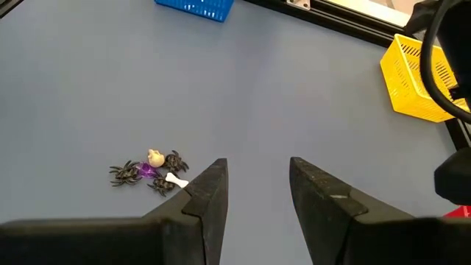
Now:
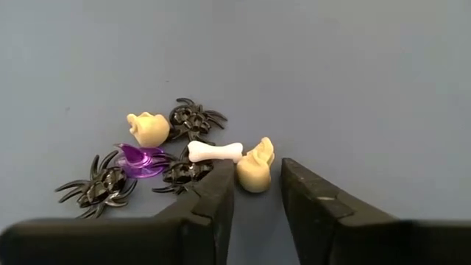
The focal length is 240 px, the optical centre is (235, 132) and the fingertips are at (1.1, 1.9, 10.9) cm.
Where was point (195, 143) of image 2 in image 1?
[170, 173]
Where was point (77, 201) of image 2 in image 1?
[115, 175]
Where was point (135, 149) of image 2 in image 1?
[147, 164]
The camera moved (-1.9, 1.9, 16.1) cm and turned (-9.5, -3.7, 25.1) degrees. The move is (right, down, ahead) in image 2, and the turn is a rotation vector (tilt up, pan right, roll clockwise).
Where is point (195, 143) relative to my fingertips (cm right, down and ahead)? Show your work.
Same point in image 1: (170, 173)
Lens distortion: small
With the camera's turn undone = (170, 173) rotated by (9.5, 3.7, -25.1) degrees = (201, 153)
Parallax in y = 153 − 143 = 10 px
Pixels from centre = 153 − 132 = 21 px
Depth = (focal length × move down − pixels from centre × move ahead) / parallax = (240 × 1.9 − 21 × 16.1) / 10 = (456 − 338.1) / 10 = 117.9 / 10 = 11.8 cm
Right of the camera = (x − centre x) × depth / focal length = (195 − 235) × 11.8 / 240 = -2.0 cm
Down from the camera = (y − centre y) × depth / focal length = (143 − 132) × 11.8 / 240 = 0.5 cm
From the fingertips = (right, down, depth) − fingertips = (-2.0, 0.5, 11.8) − (1.1, 1.9, 10.9) = (-3.1, -1.4, 0.9) cm
Would the fingertips close on that exact spot? maybe
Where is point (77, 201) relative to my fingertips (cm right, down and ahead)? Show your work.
Same point in image 1: (115, 175)
Lens distortion: small
With the camera's turn undone = (115, 175) rotated by (9.5, 3.7, -25.1) degrees = (156, 176)
Parallax in x = 156 − 77 = 79 px
Pixels from centre = 156 − 235 = -79 px
Depth = (focal length × move right − pixels from centre × move ahead) / parallax = (240 × (-1.9) − (-79) × 16.1) / 79 = (-456 − (-1271.9)) / 79 = 815.9 / 79 = 10.3 cm
Right of the camera = (x − centre x) × depth / focal length = (77 − 235) × 10.3 / 240 = -6.8 cm
Down from the camera = (y − centre y) × depth / focal length = (201 − 132) × 10.3 / 240 = 3.0 cm
From the fingertips = (right, down, depth) − fingertips = (-6.8, 3.0, 10.3) − (1.1, 1.9, 10.9) = (-7.9, 1.1, -0.6) cm
Would the fingertips close on that exact spot? no
